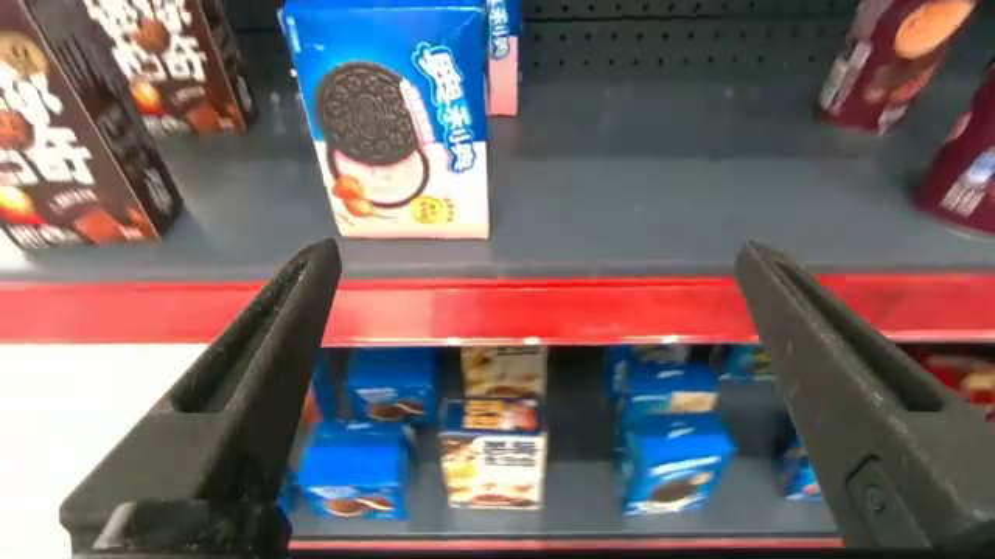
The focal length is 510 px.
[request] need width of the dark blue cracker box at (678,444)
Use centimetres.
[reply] 11.3cm
